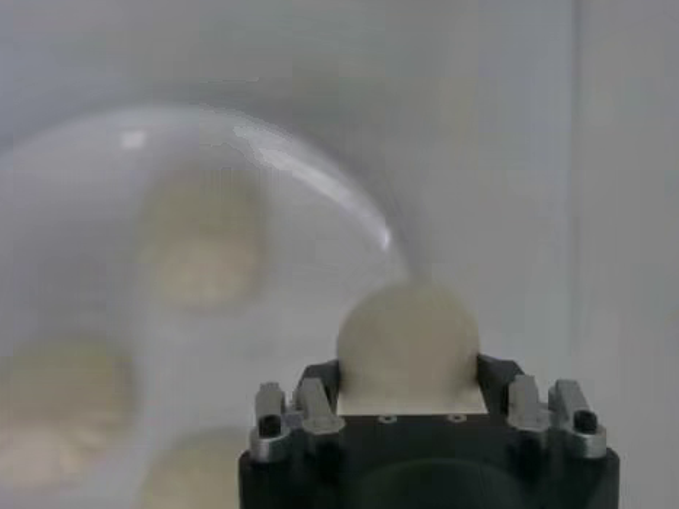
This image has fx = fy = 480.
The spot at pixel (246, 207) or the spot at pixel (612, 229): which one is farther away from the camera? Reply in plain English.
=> It would be the spot at pixel (612, 229).
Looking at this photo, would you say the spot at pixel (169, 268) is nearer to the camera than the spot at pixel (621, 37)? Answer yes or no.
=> yes
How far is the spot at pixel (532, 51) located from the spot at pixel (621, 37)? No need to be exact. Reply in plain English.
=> Around 4 inches, point to point.
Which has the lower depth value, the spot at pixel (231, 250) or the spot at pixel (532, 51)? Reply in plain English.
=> The spot at pixel (231, 250) is the nearer one.
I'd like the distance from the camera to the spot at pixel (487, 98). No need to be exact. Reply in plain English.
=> It's roughly 16 inches from the lens.
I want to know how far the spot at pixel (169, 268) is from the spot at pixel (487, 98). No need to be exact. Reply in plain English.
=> It comes to 11 inches.
